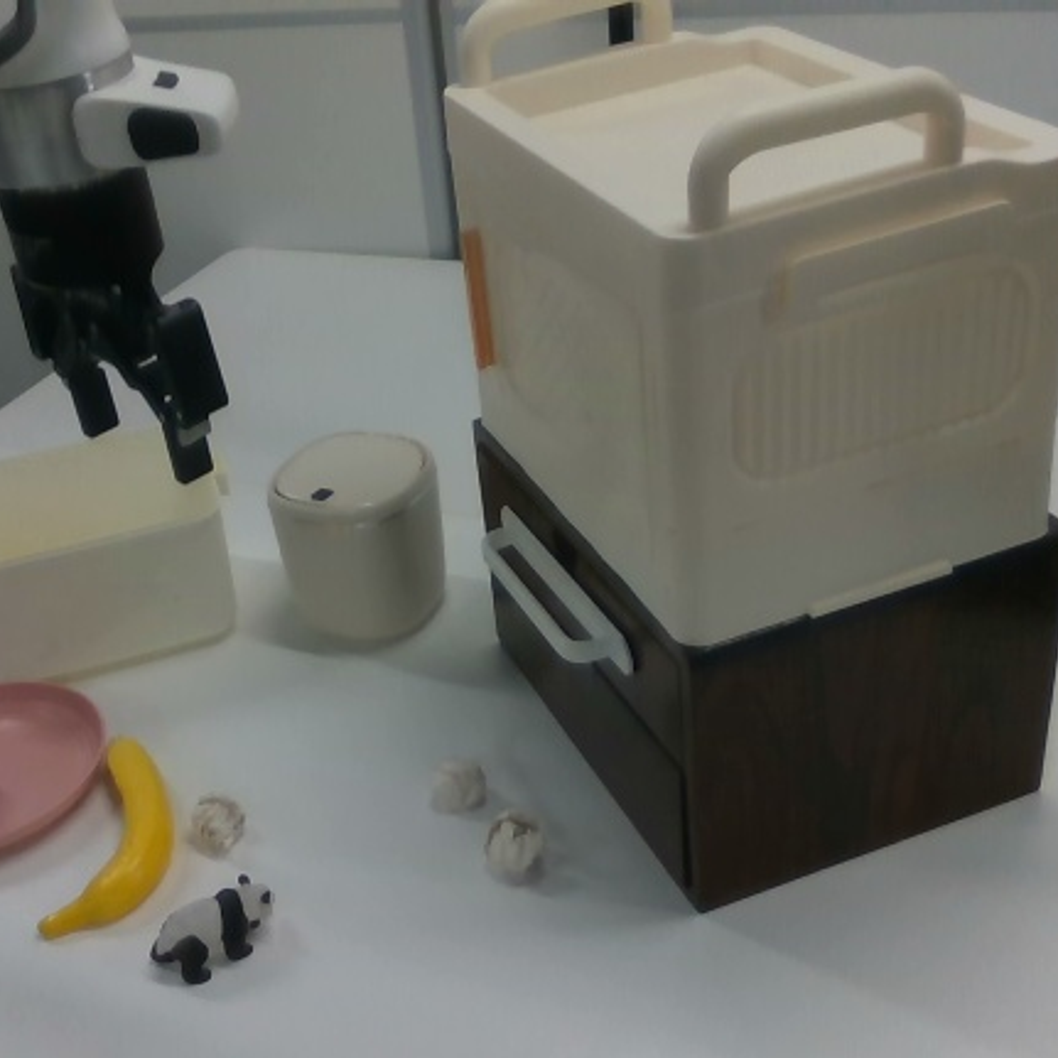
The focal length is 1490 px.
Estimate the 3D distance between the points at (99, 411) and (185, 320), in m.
0.138
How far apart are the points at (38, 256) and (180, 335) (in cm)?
7.9
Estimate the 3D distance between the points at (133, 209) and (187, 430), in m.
0.115
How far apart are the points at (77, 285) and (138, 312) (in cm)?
3.3
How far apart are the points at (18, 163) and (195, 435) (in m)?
0.163
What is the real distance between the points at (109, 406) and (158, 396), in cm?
10.3
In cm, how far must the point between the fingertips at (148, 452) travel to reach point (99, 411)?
4.6
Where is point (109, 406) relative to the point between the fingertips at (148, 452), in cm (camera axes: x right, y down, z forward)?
-2.7, -2.9, 2.4
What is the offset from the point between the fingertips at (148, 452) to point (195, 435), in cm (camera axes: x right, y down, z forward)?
3.3, -0.4, -5.0
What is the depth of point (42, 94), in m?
0.680
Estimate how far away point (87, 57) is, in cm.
68.4
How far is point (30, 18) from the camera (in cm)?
65.1
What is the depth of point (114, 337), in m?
0.766
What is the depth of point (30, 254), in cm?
73.7
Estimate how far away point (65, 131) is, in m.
0.691
